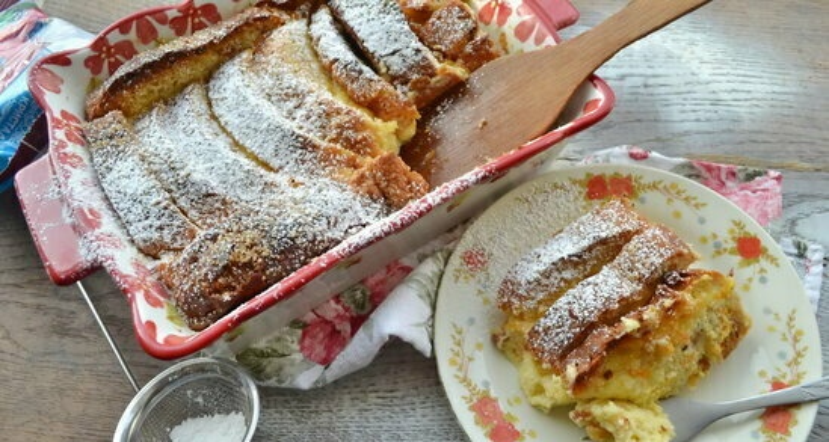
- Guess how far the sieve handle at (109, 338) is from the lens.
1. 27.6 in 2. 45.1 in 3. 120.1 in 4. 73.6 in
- 1
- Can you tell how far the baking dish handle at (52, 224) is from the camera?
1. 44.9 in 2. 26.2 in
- 2
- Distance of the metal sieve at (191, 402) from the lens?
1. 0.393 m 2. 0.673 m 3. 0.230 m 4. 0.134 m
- 2
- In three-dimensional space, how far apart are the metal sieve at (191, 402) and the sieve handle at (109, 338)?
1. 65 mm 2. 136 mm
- 1
